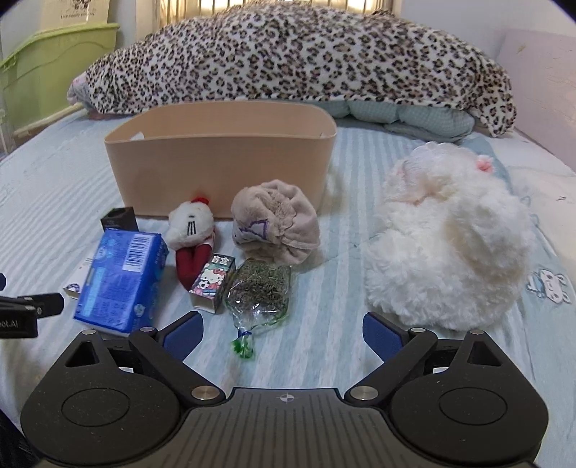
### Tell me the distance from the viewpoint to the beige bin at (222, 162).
About 10.6 inches.

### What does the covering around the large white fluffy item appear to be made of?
Clear plastic.

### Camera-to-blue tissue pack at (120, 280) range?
About 7.6 inches.

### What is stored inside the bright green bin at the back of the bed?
The bin is beige, not green.

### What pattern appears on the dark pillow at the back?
Small, light-coloured spots or floral motifs.

